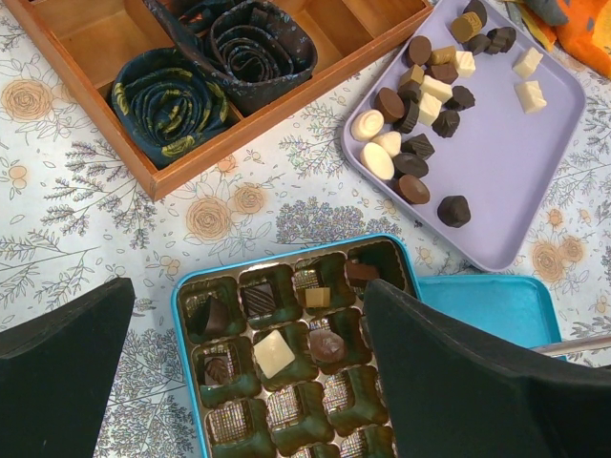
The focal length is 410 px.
How far is the flowery table cover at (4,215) from where the fingertips are? Report lengths in cm. 25.3 centimeters.
How far is the lilac tray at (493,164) from where the fingertips are? Report lengths in cm. 40.8 centimeters.
How far is the blue lid from where the fingertips are? Report lengths in cm. 35.5 centimeters.
